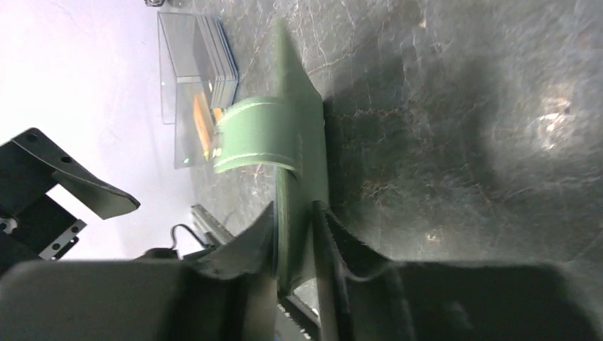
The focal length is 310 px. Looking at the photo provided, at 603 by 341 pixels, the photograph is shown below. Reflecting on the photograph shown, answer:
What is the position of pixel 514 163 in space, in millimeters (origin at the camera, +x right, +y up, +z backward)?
(71, 3, -100)

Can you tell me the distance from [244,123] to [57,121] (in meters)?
0.779

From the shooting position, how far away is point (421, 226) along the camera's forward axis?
0.461 feet

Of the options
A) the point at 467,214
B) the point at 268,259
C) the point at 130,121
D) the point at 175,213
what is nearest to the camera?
the point at 268,259

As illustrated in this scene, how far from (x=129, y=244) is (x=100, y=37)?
50.6cm

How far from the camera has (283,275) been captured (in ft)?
0.347

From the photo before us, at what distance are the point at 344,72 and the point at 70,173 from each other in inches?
9.67

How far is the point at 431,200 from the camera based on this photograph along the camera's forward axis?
5.23 inches

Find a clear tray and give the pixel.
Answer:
(186, 79)

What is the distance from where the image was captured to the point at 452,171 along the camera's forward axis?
121mm

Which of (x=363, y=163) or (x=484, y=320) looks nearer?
(x=484, y=320)

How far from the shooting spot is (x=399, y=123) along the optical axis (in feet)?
0.462

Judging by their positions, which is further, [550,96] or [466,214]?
[466,214]

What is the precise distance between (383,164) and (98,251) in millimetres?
828

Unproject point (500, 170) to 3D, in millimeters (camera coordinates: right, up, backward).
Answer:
(69, 1, -105)

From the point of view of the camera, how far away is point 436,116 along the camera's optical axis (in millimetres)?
123

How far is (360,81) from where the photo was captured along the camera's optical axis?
0.158 metres

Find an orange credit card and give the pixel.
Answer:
(202,124)

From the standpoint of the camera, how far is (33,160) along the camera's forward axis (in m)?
0.262
